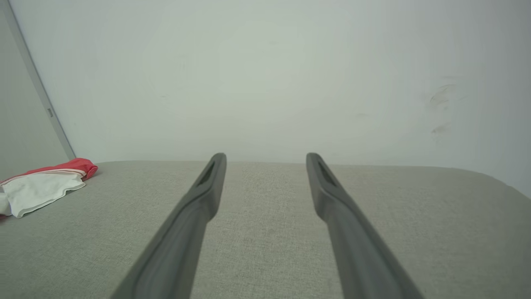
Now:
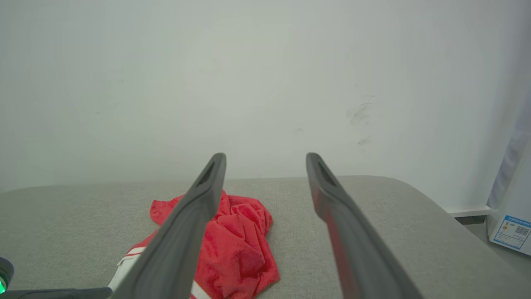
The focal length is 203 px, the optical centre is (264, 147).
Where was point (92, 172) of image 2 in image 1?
[158, 151]
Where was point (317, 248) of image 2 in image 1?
[400, 240]
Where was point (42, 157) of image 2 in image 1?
[117, 135]
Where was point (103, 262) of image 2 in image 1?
hidden
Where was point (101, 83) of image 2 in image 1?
[167, 67]
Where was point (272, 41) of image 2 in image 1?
[340, 15]
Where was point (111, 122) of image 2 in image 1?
[176, 104]
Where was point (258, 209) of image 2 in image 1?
hidden
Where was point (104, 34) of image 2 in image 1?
[171, 19]
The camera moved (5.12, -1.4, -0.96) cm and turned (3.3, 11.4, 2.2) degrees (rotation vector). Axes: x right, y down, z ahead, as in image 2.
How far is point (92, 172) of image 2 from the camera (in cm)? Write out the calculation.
In image 1: (158, 151)
Lens distortion: small
Corrected for the turn = (158, 151) rotated by (-3.3, -11.4, -2.2) degrees = (100, 170)
Shift in x = 100 - 92 = 8 px, too small to triangulate
Depth by eye ≈ 71.6 cm
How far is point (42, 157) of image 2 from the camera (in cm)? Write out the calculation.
In image 1: (117, 135)
Lens distortion: too large to triangulate
Depth by eye ≈ 70.4 cm
